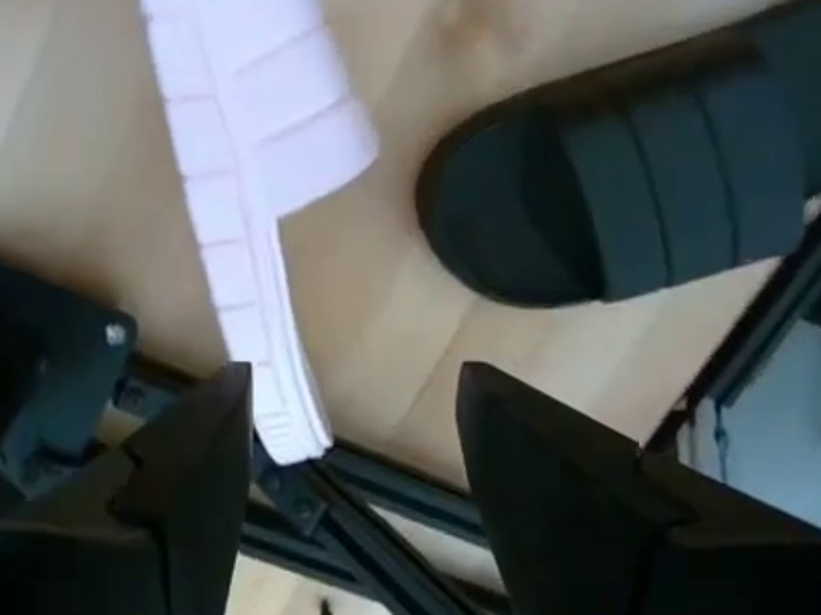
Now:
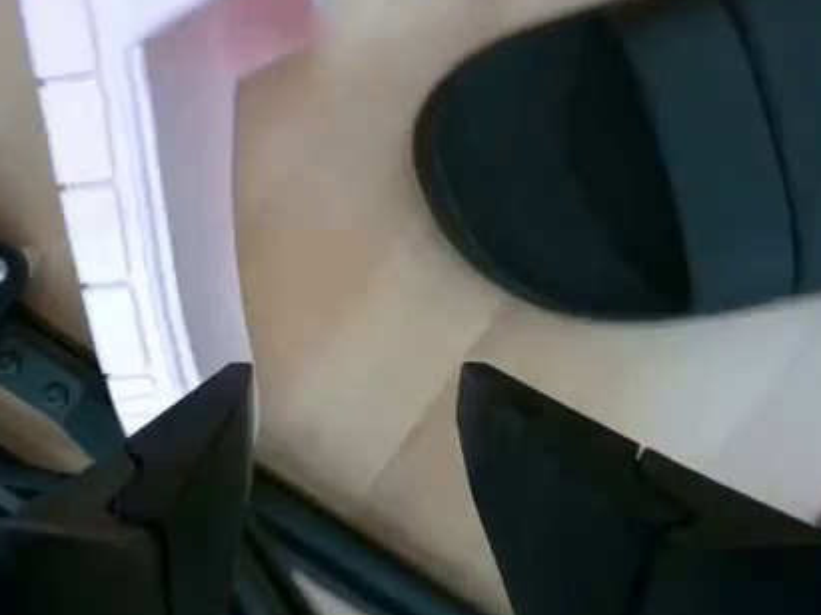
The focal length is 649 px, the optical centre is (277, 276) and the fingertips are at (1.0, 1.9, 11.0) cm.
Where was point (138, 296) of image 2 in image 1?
[278, 369]
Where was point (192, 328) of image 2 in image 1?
[308, 376]
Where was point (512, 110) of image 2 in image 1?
[489, 180]
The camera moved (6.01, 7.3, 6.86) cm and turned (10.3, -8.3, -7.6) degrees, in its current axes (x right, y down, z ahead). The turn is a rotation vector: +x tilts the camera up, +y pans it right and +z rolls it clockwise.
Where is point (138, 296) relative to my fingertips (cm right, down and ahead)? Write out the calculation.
In image 1: (278, 369)
Lens distortion: small
Without the rotation = (278, 369) rotated by (-10.3, 8.3, 7.6) degrees = (354, 500)
Parallax in x = 354 - 138 = 216 px
Pixels from centre = 354 - 277 = 77 px
Depth = (focal length · move right - pixels from centre · move ahead) / parallax = (649 · 6.01 - 77 · 6.86) / 216 = (3900.49 - 528.22) / 216 = 3372.27 / 216 = 15.6 cm
Right of the camera = (x - centre x) · depth / focal length = (138 - 277) · 15.6 / 649 = -3.3 cm
Down from the camera = (y - centre y) · depth / focal length = (296 - 276) · 15.6 / 649 = 0.5 cm
From the fingertips = (right, down, depth) - fingertips = (-3.3, 0.5, 15.6) - (1.0, 1.9, 11.0) = (-4.3, -1.4, 4.6) cm
Would closing now pinch that exact spot? no
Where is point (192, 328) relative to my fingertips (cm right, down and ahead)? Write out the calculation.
In image 1: (308, 376)
Lens distortion: small
Without the rotation = (308, 376) rotated by (-10.3, 8.3, 7.6) degrees = (385, 513)
Parallax in x = 385 - 192 = 193 px
Pixels from centre = 385 - 277 = 108 px
Depth = (focal length · move right - pixels from centre · move ahead) / parallax = (649 · 6.01 - 108 · 6.86) / 193 = (3900.49 - 740.88) / 193 = 3159.61 / 193 = 16.4 cm
Right of the camera = (x - centre x) · depth / focal length = (192 - 277) · 16.4 / 649 = -2.1 cm
Down from the camera = (y - centre y) · depth / focal length = (328 - 276) · 16.4 / 649 = 1.3 cm
From the fingertips = (right, down, depth) - fingertips = (-2.1, 1.3, 16.4) - (1.0, 1.9, 11.0) = (-3.1, -0.6, 5.4) cm
Would closing now pinch that exact spot? no
